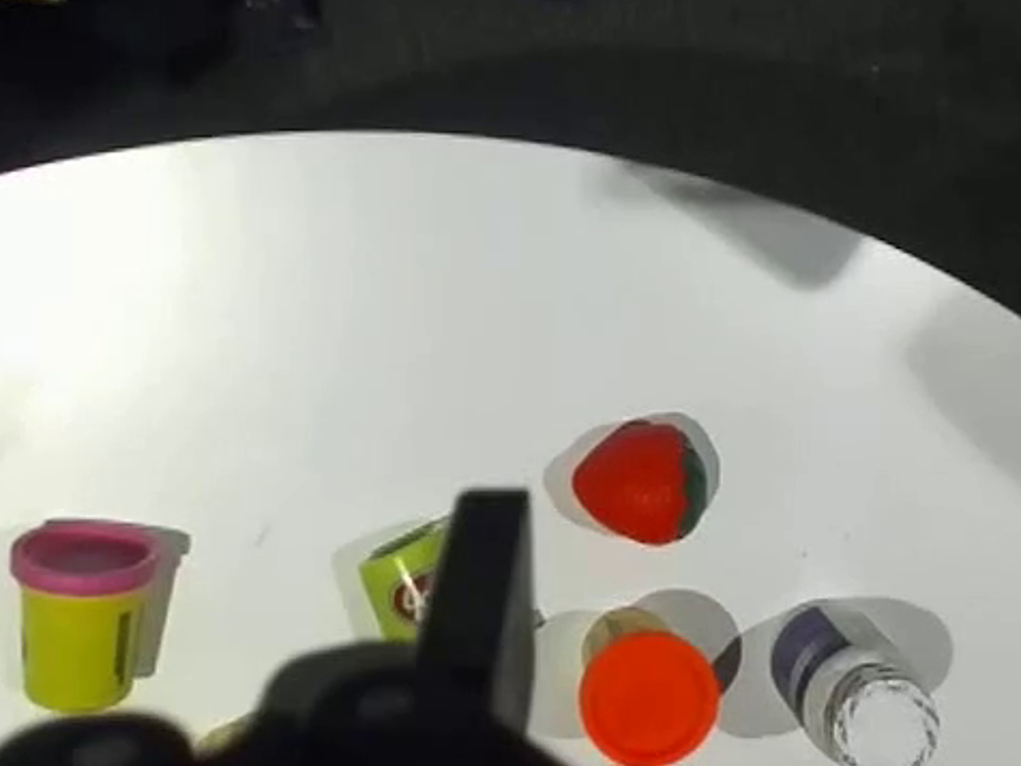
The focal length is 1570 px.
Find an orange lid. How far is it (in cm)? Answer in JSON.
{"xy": [650, 698], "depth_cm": 56.5}
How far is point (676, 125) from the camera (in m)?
1.395
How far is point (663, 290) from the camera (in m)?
0.605
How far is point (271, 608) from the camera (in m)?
0.597
